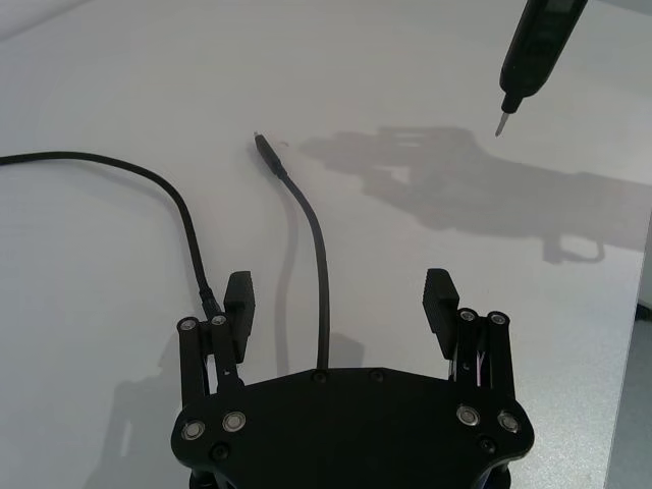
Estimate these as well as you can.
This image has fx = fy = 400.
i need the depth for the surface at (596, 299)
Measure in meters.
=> Depth: 0.232 m.
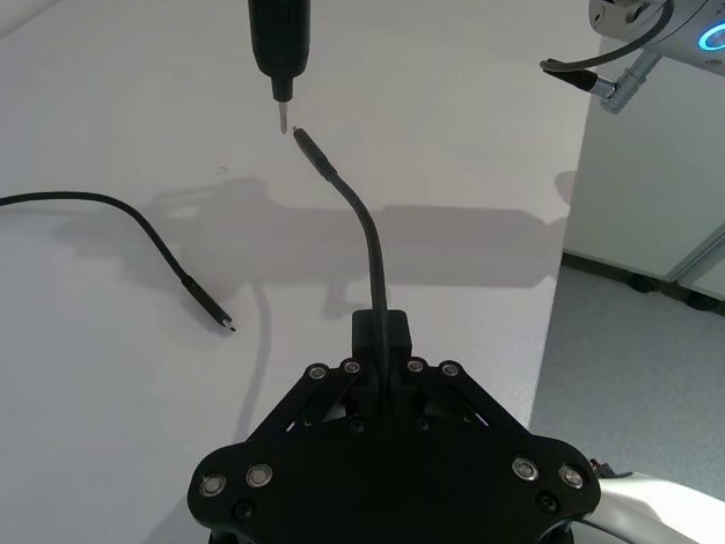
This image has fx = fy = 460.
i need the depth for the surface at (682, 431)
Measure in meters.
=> Depth: 0.874 m.
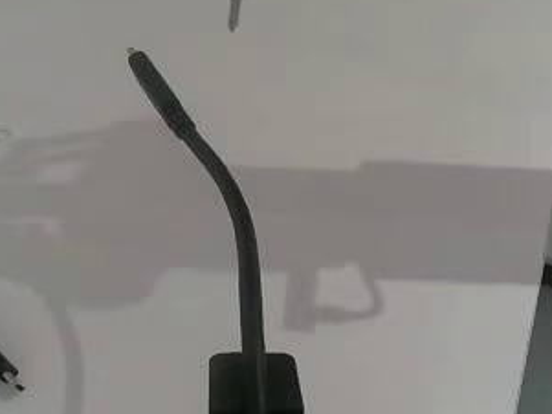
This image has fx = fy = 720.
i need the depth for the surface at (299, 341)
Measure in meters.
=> Depth: 0.277 m.
